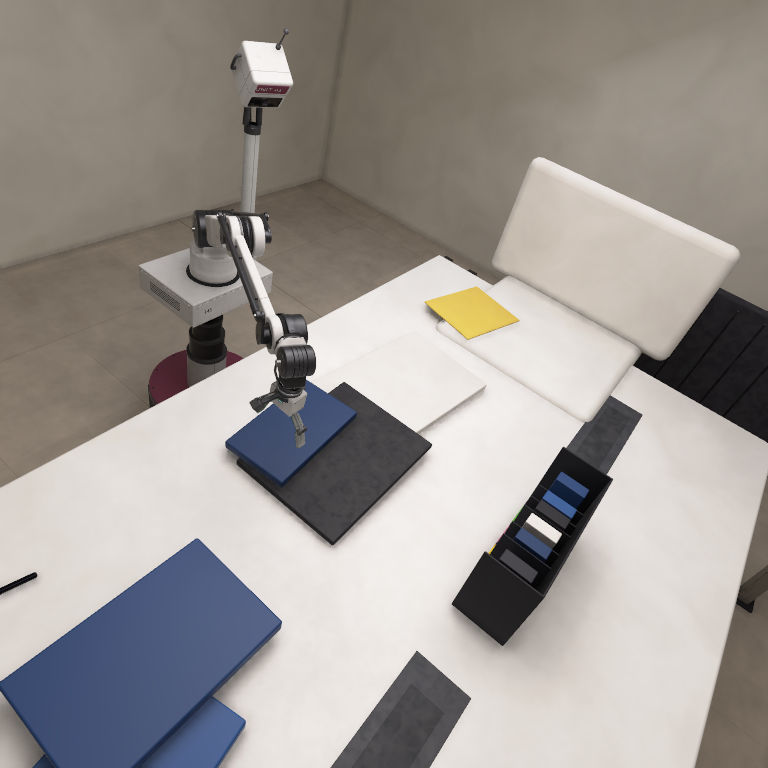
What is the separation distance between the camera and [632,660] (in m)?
1.463

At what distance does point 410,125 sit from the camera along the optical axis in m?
4.190

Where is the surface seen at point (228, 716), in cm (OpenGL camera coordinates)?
(-31.6, -67.5, -114.2)

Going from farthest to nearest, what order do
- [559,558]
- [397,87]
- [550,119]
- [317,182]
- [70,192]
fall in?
[317,182], [397,87], [550,119], [70,192], [559,558]

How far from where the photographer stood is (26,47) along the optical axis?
265.3 centimetres

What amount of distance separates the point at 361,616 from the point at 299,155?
158.55 inches

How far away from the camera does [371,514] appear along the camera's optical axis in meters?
1.616

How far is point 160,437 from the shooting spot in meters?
1.651

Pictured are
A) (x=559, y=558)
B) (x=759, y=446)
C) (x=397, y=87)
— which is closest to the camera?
(x=559, y=558)

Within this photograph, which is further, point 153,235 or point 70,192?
point 153,235

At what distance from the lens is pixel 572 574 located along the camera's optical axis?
161.7cm

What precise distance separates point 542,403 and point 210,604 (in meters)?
1.406

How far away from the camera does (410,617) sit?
4.646 ft

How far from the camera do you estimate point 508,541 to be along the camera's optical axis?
1.409 meters

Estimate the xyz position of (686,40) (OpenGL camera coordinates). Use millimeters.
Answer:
(1613, 1832, -3000)

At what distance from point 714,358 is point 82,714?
2998 mm

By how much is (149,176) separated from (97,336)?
124.6 cm

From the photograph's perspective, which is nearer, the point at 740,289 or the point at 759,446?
the point at 759,446

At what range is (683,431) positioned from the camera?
7.296 ft

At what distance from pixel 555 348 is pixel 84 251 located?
2.825m

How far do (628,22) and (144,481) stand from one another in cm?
341.9

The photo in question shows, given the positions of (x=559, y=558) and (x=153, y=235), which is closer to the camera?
(x=559, y=558)

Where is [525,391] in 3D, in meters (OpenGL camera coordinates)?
(0.551, -0.029, -2.189)
